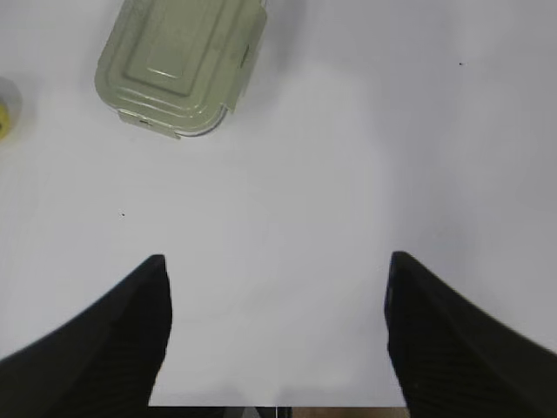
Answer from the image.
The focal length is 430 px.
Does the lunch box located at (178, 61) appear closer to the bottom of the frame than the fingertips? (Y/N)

N

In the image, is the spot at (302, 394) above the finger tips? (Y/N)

N

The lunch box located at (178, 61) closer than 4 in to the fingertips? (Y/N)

N

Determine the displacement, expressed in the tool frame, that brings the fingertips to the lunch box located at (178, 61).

left 2.6 in / up 1.2 in / forward 9.1 in

